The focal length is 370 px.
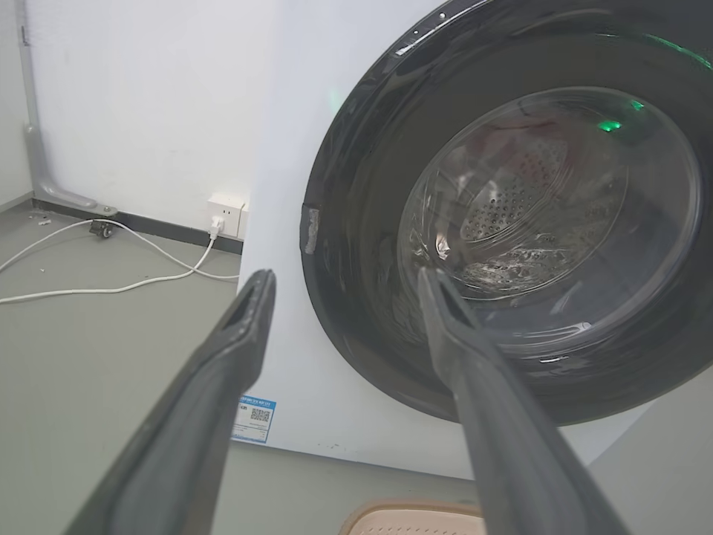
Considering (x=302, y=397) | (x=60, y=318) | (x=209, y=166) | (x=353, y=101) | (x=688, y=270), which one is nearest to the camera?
(x=353, y=101)

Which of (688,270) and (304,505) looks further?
(304,505)

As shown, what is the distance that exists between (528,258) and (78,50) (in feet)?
3.542

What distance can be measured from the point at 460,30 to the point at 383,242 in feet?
0.660

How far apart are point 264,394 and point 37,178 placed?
3.267 ft

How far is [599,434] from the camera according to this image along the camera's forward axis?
58.6 cm

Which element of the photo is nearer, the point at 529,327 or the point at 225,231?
the point at 529,327

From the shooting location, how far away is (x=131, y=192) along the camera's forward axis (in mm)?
1062

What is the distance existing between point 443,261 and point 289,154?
229mm

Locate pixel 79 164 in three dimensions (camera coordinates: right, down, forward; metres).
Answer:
(-0.789, -0.293, 1.007)

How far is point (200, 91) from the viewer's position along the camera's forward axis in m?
0.882

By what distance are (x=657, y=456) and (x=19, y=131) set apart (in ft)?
5.569

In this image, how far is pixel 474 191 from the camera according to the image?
408mm

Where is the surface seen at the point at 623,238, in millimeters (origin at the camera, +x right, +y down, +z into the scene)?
(313, -35, 422)

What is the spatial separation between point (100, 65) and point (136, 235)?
0.469 meters

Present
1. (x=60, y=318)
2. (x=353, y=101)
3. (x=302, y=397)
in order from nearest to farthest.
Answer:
(x=353, y=101), (x=302, y=397), (x=60, y=318)

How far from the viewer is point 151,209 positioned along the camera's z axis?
3.586 ft

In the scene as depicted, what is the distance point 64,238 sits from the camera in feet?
3.297

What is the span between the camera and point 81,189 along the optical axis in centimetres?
105.3

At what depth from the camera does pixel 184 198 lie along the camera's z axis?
107.1 cm

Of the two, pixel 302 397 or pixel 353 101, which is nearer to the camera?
pixel 353 101

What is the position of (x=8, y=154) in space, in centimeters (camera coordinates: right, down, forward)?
(-88.2, -28.4, 87.8)

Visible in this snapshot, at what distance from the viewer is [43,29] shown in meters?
0.794
